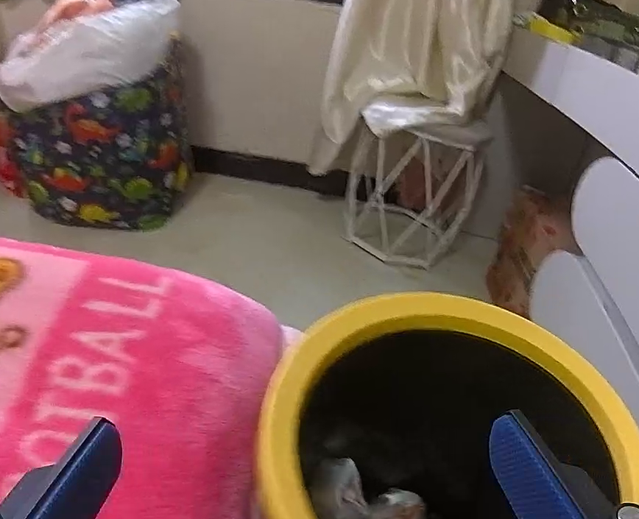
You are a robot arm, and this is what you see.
How far is the point at (514,28) from where the picture was taken? Answer in a sentence.
Answer: The camera depth at the point at (514,28) is 106.4 cm.
How far is the point at (392,345) from where the picture was taken? Answer in a sentence.
Answer: The camera depth at the point at (392,345) is 33.1 cm.
How far is the point at (248,45) from where the picture was taken? Answer in a sentence.
Answer: The camera depth at the point at (248,45) is 126.7 cm.
How far is the point at (277,253) from where the picture was taken? Answer in a sentence.
Answer: The camera depth at the point at (277,253) is 125.2 cm.
How far is the point at (236,127) from where the picture was taken? Answer in a sentence.
Answer: The camera depth at the point at (236,127) is 143.4 cm.
How far is the point at (12,342) from where the picture was taken? Answer in a sentence.
Answer: The camera depth at the point at (12,342) is 25.4 cm.
